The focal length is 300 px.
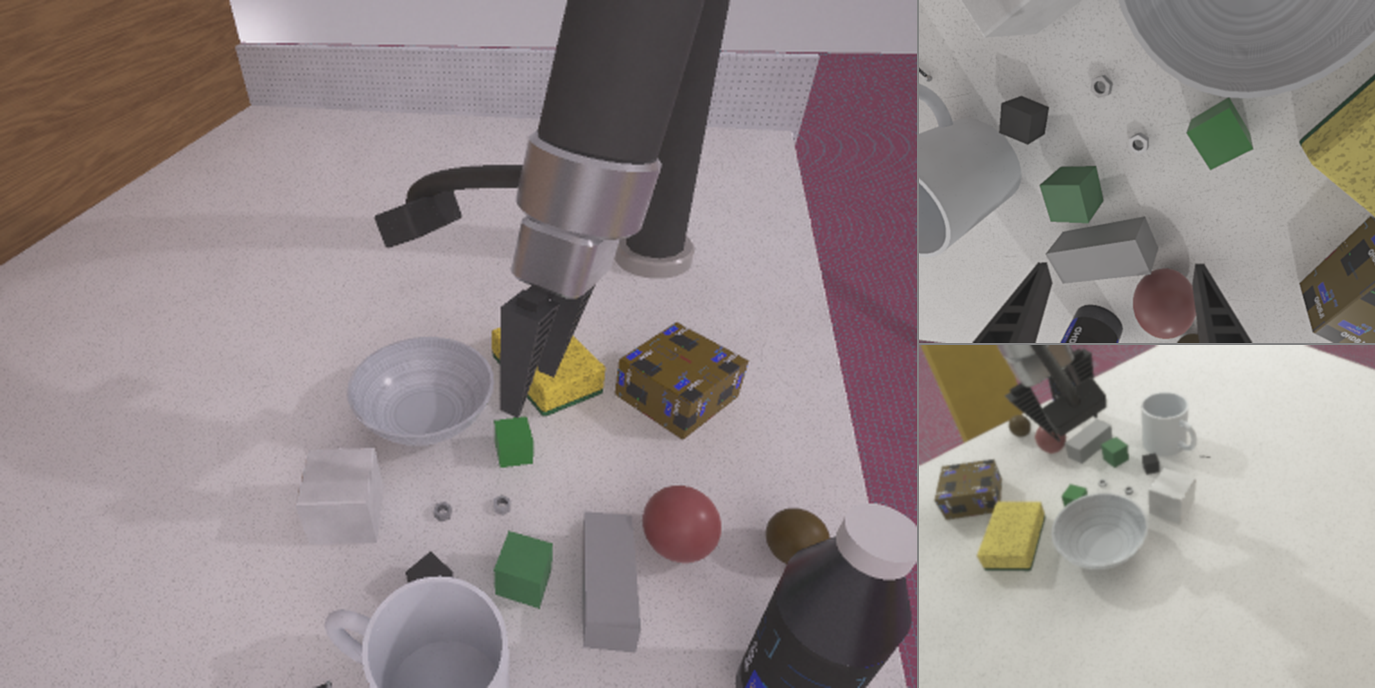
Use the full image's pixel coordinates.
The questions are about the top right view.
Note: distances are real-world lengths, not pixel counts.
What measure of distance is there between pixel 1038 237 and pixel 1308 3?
0.892 ft

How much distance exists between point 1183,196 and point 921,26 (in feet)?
0.751

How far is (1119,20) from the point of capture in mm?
185

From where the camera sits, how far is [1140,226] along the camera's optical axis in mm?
233

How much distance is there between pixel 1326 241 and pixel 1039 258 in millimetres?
253

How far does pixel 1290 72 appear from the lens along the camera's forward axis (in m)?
0.148

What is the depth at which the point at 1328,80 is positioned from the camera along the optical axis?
173 millimetres

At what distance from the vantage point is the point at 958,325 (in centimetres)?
39.2

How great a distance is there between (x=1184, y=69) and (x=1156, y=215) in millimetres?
125

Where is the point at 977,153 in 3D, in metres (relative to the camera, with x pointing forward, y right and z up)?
(0.216, -0.123, 0.013)

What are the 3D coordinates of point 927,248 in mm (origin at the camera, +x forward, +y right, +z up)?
(215, -158, -55)

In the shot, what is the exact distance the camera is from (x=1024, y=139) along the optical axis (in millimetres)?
211

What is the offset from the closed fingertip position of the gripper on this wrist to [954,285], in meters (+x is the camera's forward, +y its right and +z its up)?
(0.233, -0.218, -0.094)

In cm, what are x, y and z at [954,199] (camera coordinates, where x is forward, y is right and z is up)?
(19.0, -12.3, -1.8)

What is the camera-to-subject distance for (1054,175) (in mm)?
227

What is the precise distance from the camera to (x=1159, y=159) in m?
0.219

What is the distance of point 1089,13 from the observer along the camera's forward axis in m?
0.187

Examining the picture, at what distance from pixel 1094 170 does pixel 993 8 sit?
0.120m

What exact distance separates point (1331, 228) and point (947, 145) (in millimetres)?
273
